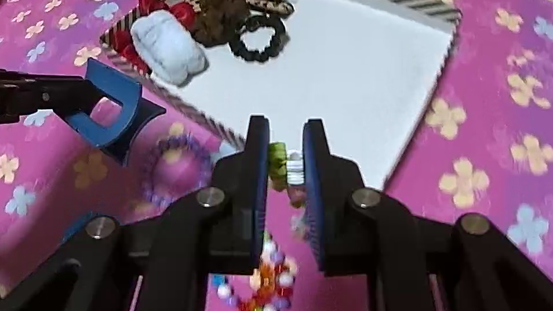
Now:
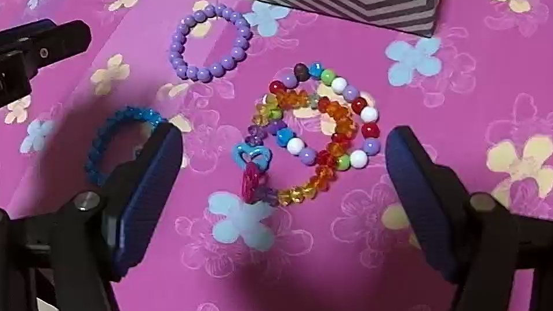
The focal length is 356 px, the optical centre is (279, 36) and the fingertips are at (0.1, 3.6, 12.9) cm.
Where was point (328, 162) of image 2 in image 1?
[246, 310]
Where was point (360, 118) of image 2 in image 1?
[279, 281]
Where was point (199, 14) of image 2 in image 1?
[172, 139]
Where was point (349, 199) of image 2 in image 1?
out of view
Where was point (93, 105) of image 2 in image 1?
[72, 194]
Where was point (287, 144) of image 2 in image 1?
[218, 288]
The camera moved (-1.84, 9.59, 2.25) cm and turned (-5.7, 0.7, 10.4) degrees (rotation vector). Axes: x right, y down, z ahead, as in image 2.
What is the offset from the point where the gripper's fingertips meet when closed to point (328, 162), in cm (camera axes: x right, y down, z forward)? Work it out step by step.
In image 1: (246, 310)
Lens distortion: too large to triangulate
Depth ~ 17.3 cm
Right of the camera ~ 2.5 cm
Down from the camera ~ 6.4 cm
Offset = (right, down, depth) - fingertips = (2.5, 6.4, 17.3) - (0.1, 3.6, 12.9) = (2.4, 2.8, 4.4) cm
Would the fingertips close on that exact spot? no
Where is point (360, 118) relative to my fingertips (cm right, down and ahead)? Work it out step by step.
In image 1: (279, 281)
Lens distortion: too large to triangulate
Depth ~ 19.4 cm
Right of the camera ~ 4.6 cm
Down from the camera ~ 4.6 cm
Offset = (right, down, depth) - fingertips = (4.6, 4.6, 19.4) - (0.1, 3.6, 12.9) = (4.5, 1.0, 6.5) cm
Would the fingertips close on that exact spot? no
